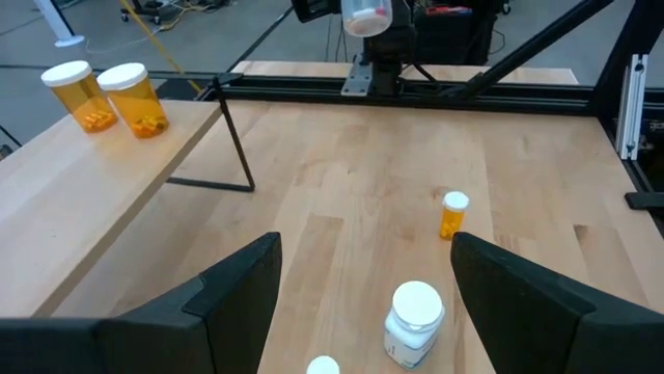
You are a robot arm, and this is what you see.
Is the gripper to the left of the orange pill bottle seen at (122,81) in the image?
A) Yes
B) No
B
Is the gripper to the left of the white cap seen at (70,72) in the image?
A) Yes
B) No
B
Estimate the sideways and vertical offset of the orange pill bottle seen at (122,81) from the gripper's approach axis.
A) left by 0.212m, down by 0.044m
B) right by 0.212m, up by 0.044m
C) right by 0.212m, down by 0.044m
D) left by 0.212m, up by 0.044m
D
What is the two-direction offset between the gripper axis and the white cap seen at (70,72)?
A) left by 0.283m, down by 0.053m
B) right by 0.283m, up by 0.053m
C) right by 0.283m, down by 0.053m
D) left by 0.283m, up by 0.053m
D
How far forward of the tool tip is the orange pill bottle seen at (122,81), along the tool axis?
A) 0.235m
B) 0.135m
A
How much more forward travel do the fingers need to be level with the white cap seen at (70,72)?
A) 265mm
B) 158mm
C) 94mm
A
